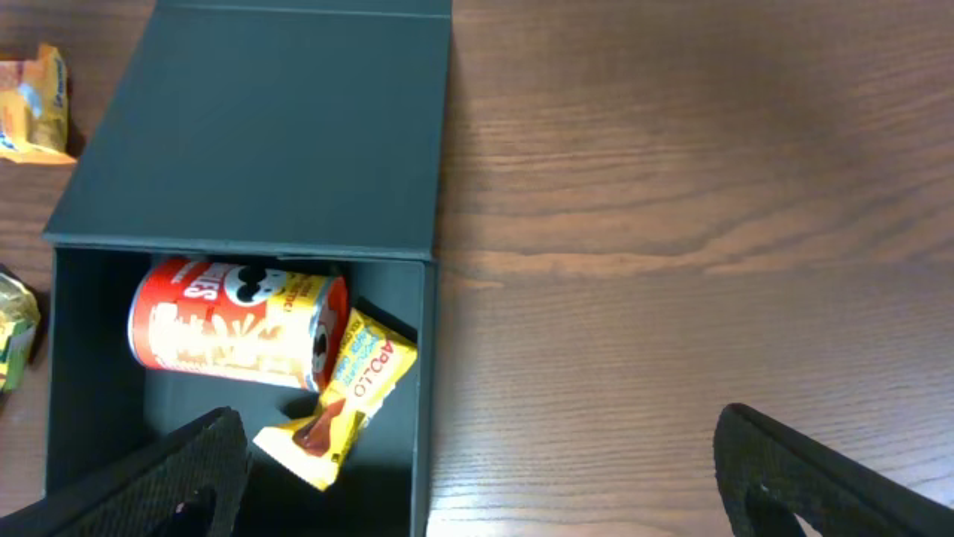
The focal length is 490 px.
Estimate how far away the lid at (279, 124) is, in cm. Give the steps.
True size ≈ 19.9 cm
Edges: (105, 119), (440, 130)
Size in pixels = √((440 - 105)² + (130 - 119)²) = 335 px
Distance = focal length × true size / size in pixels = 490 × 19.9 / 335 = 29.1 cm
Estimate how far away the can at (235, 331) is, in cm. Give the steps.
True size ≈ 6.3 cm
Edges: (229, 378), (245, 265)
Size in pixels = √((245 - 229)² + (378 - 265)²) = 114 px
Distance = focal length × true size / size in pixels = 490 × 6.3 / 114 = 27.1 cm
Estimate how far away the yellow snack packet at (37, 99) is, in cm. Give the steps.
True size ≈ 6.7 cm
Edges: (37, 55), (37, 163)
Size in pixels = 163 - 55 = 108 px
Distance = focal length × true size / size in pixels = 490 × 6.7 / 108 = 30.4 cm
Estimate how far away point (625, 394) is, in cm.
33.2
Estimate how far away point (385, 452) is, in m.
0.33
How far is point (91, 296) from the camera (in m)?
0.27
